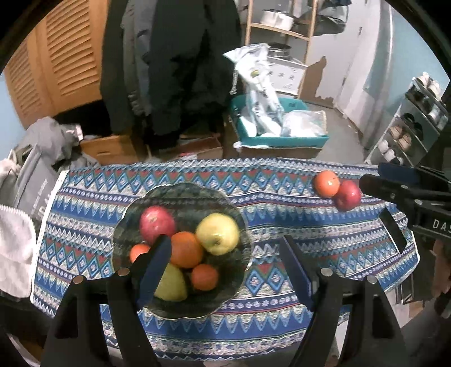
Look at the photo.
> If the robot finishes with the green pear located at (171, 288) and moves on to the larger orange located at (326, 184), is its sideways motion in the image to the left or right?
right
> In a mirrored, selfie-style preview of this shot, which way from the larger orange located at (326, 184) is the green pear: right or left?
right
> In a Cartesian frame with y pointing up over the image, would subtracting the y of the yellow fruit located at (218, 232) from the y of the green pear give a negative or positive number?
negative
